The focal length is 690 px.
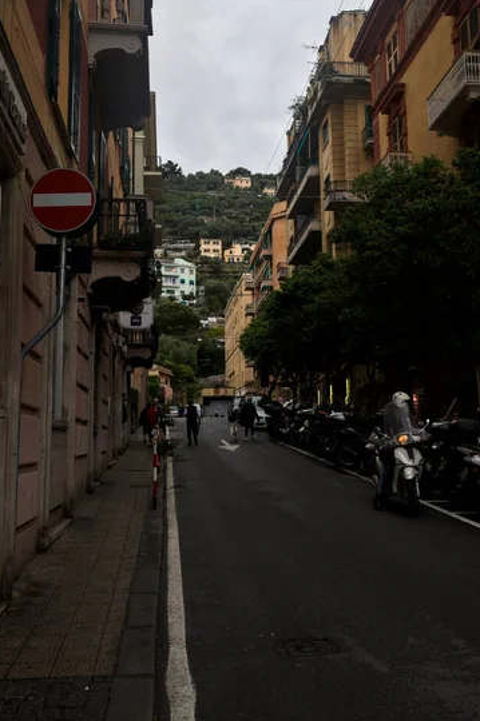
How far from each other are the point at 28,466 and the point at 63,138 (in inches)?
185

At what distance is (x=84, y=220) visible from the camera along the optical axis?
6.26m

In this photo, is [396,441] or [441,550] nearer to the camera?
[441,550]

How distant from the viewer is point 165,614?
5.69 meters

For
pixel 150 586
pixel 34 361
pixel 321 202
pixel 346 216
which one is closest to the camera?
pixel 150 586

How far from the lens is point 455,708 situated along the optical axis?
3.79m

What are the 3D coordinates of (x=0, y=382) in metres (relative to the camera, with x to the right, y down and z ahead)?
(-2.02, 0.19, 5.86)

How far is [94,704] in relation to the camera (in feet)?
12.6

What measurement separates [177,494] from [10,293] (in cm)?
761

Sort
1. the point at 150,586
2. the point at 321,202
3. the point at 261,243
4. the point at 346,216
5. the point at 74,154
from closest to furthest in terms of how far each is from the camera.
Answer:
the point at 150,586 < the point at 74,154 < the point at 346,216 < the point at 321,202 < the point at 261,243

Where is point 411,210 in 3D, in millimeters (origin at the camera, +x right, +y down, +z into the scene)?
(3511, -3086, 14123)

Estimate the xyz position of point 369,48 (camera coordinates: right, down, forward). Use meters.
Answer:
(5.71, -13.75, 30.29)

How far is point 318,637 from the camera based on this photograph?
5.01m

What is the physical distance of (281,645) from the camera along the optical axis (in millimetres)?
4869

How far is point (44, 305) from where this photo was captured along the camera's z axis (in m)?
8.17

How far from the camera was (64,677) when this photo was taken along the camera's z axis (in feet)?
13.7

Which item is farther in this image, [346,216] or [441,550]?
[346,216]

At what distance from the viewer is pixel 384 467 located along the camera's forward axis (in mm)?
10633

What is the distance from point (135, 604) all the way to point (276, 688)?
1950 mm

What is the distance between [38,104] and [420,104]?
19.9 meters

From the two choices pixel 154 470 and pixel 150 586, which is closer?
pixel 150 586

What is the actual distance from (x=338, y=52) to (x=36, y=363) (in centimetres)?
3499

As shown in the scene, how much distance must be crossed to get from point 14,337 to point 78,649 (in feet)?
8.93
